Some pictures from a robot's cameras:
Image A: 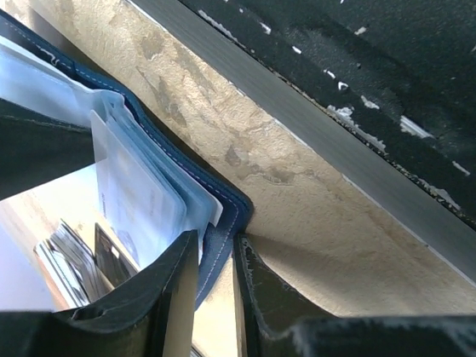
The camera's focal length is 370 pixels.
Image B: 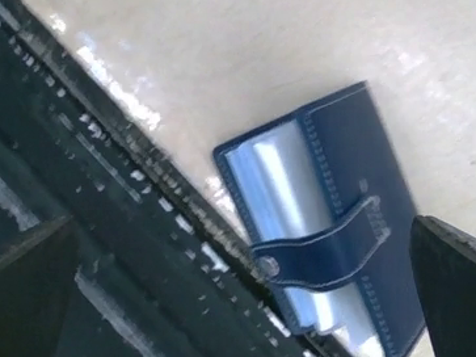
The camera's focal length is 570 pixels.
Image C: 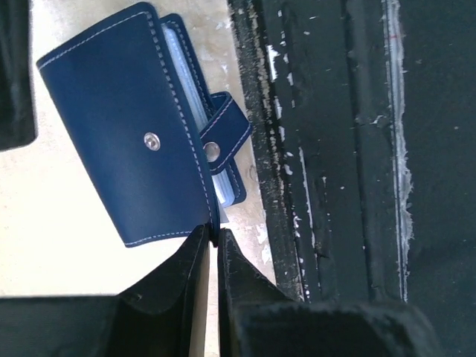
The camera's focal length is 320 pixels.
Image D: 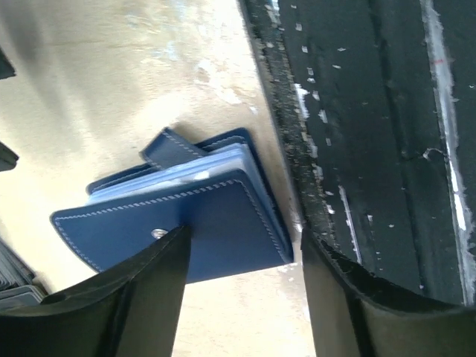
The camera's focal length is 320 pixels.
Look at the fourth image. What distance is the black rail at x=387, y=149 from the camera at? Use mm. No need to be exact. 148 millimeters
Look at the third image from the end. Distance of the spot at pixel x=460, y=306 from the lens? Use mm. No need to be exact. 114 millimeters
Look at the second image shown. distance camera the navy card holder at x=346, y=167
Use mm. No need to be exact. 226 millimeters
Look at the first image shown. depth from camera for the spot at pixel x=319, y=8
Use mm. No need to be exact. 79 millimeters
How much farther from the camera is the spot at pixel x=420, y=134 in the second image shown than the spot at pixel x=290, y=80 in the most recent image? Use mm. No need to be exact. 119 millimeters
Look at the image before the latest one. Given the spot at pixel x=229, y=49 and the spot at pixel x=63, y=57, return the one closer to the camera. the spot at pixel x=63, y=57
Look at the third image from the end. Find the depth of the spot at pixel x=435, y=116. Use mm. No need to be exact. 268 millimeters
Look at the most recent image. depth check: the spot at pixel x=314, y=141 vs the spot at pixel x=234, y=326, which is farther the spot at pixel x=234, y=326
